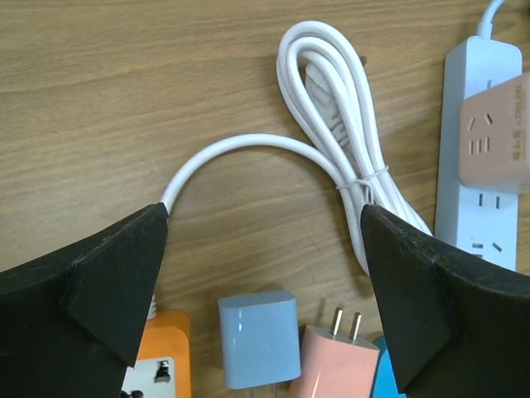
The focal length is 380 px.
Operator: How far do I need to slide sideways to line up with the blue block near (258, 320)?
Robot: Close to 0.2 inches left.
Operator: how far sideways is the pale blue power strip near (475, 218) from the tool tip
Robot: 5.1 inches right to line up with the pale blue power strip near (475, 218).
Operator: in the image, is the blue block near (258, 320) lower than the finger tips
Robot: Yes.
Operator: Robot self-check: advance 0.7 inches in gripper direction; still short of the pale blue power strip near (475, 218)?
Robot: Yes.
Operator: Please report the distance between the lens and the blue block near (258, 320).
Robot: Depth: 7.9 inches.
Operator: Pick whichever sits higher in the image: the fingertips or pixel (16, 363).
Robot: In the image, the fingertips appear higher than pixel (16, 363).
